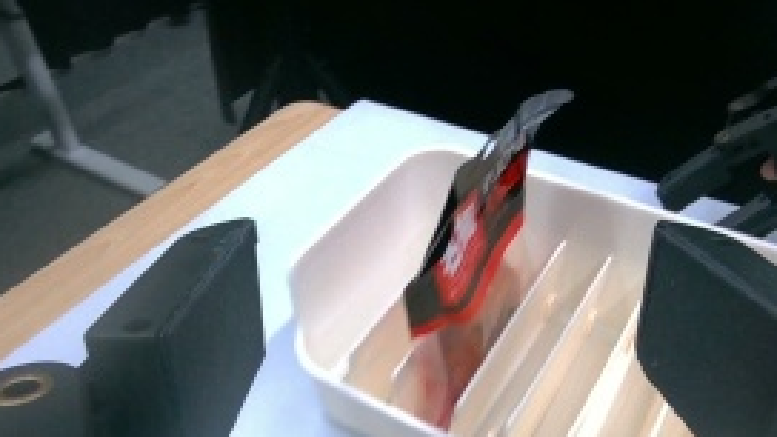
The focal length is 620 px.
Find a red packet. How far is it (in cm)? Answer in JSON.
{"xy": [467, 241], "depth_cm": 23.2}
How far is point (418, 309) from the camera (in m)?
0.23
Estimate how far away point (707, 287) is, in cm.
9.3
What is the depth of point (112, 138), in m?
1.75
